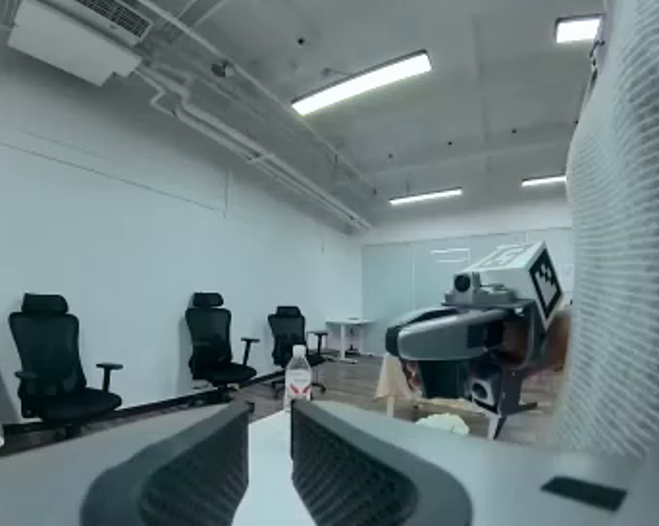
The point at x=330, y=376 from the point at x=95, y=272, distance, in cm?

approximately 312.9 centimetres

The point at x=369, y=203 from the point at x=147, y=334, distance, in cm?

approximately 470.0 centimetres

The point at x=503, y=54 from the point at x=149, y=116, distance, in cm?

approximately 347.1 centimetres

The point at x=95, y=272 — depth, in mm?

approximately 1759 millimetres

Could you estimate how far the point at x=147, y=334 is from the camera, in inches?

approximately 82.7 inches

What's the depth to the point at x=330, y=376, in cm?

approximately 385.0 centimetres

